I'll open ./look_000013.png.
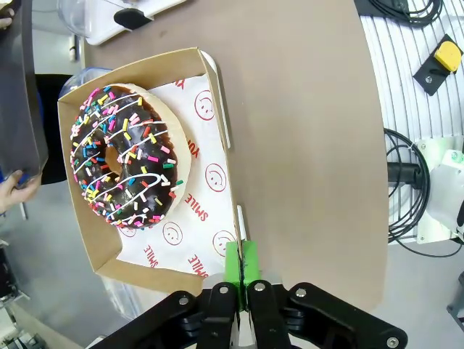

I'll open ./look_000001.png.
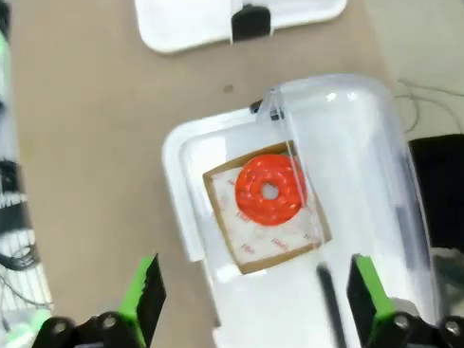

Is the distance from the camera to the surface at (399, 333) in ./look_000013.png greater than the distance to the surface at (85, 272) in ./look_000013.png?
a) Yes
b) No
b)
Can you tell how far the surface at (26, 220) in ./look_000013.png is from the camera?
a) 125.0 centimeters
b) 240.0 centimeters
b)
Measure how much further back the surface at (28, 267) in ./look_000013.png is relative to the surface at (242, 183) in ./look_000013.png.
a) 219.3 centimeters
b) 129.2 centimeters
a)
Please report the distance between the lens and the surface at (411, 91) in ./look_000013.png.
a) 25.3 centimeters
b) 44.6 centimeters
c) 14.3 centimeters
b)
